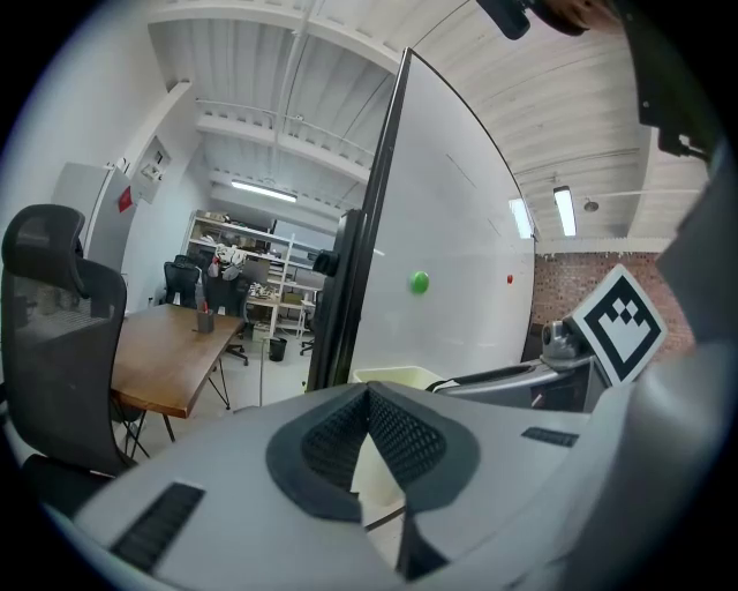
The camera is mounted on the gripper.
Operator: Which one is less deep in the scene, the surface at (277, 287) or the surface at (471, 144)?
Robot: the surface at (471, 144)
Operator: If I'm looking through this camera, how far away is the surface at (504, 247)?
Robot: 46.6 centimeters
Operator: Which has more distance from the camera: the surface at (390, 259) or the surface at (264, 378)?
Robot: the surface at (264, 378)
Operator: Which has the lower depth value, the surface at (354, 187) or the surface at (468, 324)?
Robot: the surface at (468, 324)
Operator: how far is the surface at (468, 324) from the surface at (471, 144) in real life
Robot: 47.0 centimeters
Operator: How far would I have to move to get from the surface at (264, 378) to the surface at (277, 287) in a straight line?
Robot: 198.0 centimeters
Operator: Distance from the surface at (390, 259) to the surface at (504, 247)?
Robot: 48.5 centimeters
